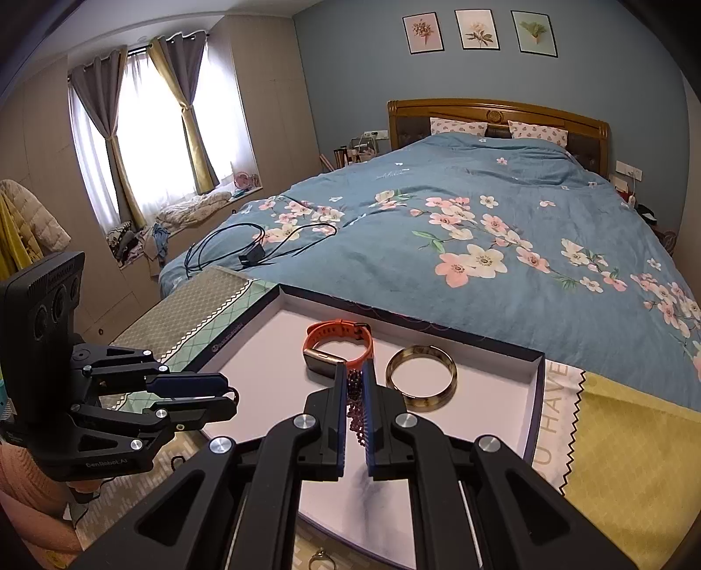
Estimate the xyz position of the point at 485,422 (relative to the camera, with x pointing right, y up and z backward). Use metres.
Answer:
(0.104, -0.093, -0.177)

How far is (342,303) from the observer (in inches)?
11.01

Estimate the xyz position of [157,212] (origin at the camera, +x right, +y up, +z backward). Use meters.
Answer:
(-1.684, 0.789, -1.794)

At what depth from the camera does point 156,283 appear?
1.677 metres

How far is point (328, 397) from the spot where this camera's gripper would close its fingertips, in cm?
3.7

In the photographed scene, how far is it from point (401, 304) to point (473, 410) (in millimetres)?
254

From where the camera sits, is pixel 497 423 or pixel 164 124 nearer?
pixel 497 423

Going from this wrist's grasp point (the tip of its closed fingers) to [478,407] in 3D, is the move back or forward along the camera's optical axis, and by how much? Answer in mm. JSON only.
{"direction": "forward", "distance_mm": 59}

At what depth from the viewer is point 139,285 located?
61.17 inches

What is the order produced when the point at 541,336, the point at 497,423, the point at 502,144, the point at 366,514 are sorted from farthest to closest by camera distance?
the point at 502,144 > the point at 541,336 > the point at 497,423 > the point at 366,514

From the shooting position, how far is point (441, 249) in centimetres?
47.4

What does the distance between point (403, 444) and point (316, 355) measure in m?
0.163

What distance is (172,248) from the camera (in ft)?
5.646

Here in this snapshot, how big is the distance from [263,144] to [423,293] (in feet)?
7.734

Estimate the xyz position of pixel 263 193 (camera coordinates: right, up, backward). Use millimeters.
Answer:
(-818, 1028, -2264)

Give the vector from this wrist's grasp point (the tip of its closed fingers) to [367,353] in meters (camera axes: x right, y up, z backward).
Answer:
(0.012, -0.006, -0.100)

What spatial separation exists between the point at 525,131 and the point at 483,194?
3.880 feet

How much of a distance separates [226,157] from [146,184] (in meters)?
0.841

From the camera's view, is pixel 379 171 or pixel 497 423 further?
pixel 379 171

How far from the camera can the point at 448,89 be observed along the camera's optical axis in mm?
1502

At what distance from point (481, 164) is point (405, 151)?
1.940ft

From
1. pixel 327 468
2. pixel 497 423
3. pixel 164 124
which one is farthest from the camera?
pixel 164 124

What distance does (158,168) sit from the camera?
1662mm

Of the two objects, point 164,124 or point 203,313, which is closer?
point 203,313

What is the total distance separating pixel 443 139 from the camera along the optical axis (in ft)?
4.879

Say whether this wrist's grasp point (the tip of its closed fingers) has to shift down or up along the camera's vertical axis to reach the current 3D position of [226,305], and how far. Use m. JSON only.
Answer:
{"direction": "up", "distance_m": 0.034}

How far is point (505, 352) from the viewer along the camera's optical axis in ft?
0.657
